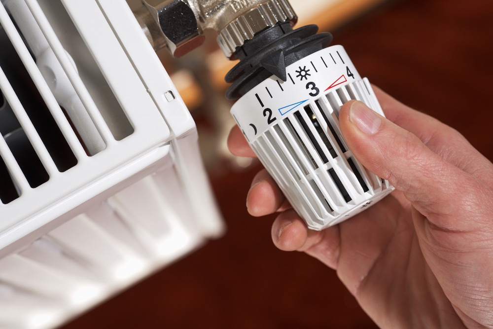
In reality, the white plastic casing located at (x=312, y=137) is 4.8 centimetres wide.
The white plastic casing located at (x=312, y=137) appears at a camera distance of 20.9 centimetres.
